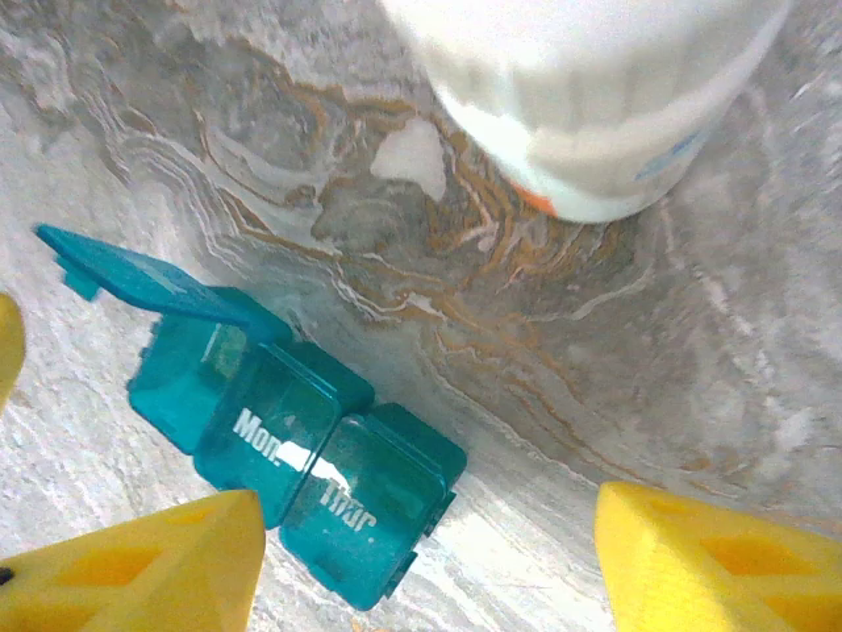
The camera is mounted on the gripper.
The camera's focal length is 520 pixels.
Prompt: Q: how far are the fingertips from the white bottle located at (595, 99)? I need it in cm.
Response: 7.4 centimetres

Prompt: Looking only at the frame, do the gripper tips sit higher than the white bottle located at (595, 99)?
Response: no

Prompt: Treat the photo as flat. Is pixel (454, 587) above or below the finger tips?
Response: below

